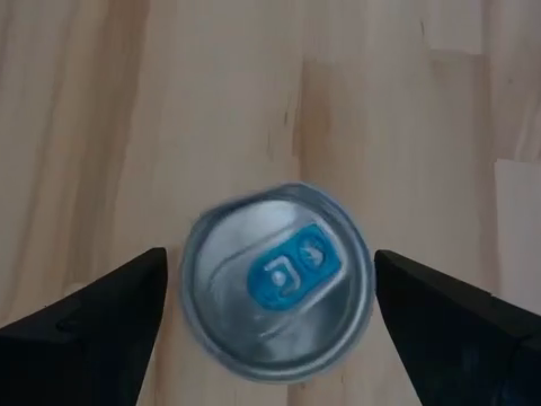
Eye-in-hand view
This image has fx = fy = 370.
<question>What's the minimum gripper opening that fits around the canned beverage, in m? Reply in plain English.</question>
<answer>Width-wise, the canned beverage comes in at 0.053m.</answer>
